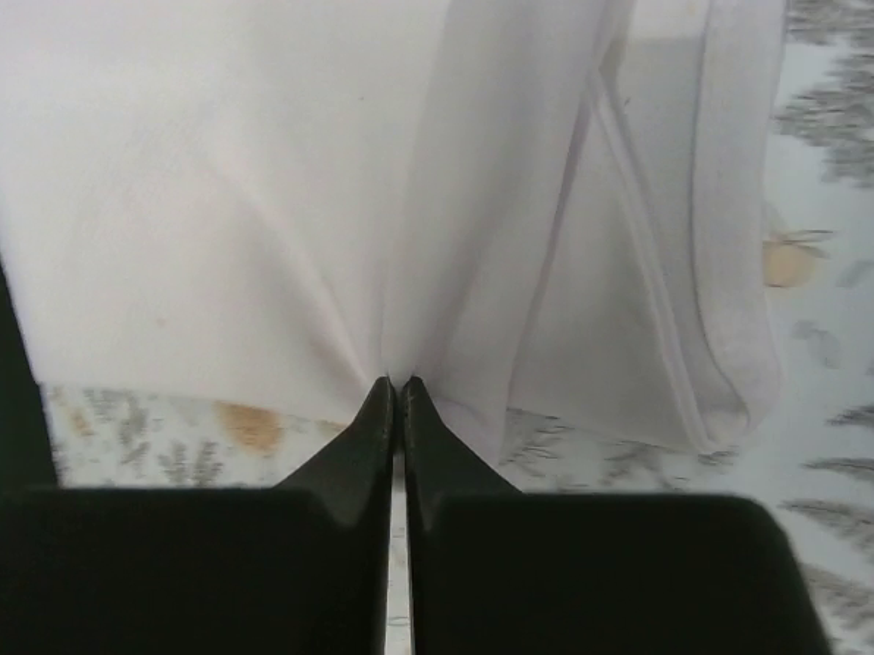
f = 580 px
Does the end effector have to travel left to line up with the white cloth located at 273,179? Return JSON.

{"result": true}

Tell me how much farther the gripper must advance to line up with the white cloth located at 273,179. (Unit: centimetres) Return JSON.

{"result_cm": 6.0}

